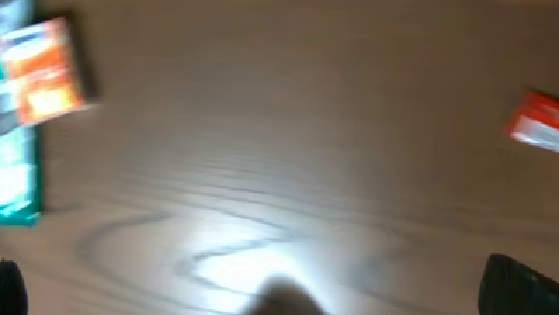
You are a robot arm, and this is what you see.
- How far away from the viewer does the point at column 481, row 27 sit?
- 0.318 m
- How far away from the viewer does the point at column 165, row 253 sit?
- 0.386 m
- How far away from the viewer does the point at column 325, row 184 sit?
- 0.354 m
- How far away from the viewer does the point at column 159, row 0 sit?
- 0.346 m
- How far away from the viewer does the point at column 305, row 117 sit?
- 0.347 m
